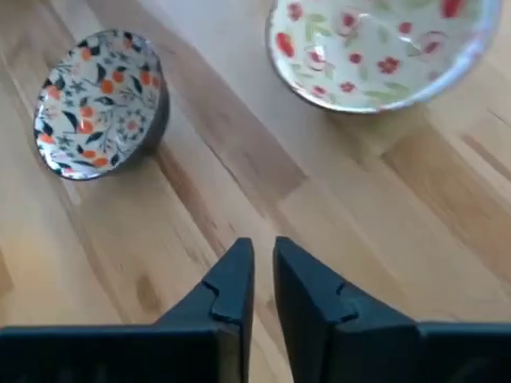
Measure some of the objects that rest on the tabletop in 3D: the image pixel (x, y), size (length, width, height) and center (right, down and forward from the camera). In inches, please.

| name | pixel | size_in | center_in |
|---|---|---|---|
| orange floral bowl | [104, 105] | [4.4, 4.4, 2.0] | [-4.7, -2.5, 11.1] |

